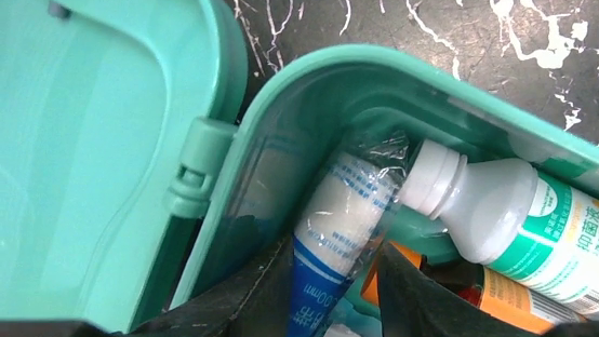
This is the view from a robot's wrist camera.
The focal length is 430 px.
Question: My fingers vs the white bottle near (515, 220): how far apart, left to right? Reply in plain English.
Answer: For the white bottle near (515, 220): 0.066 m to the right.

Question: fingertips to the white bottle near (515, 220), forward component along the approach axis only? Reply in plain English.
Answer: The white bottle near (515, 220): 0.011 m.

